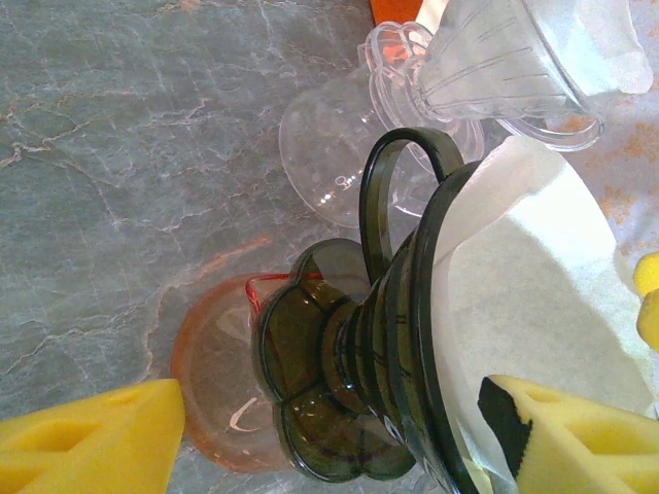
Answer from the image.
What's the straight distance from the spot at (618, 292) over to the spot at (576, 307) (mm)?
around 18 mm
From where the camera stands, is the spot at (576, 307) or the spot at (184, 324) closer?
the spot at (576, 307)
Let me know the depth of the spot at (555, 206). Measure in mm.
around 123 mm
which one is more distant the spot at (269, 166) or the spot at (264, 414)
the spot at (269, 166)
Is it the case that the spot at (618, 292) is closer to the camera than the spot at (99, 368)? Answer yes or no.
yes
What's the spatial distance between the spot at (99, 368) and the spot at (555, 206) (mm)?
around 198 mm
